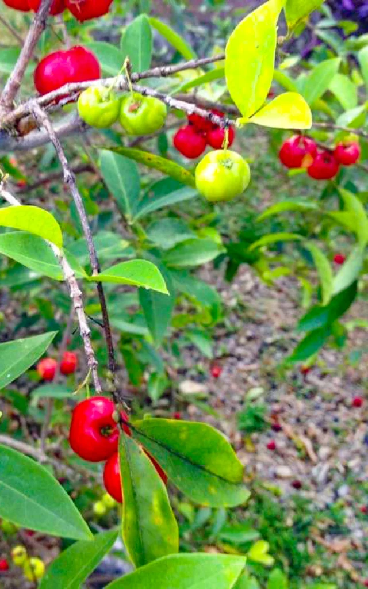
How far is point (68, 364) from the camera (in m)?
0.646
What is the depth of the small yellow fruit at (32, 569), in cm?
57.5
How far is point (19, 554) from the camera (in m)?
0.595
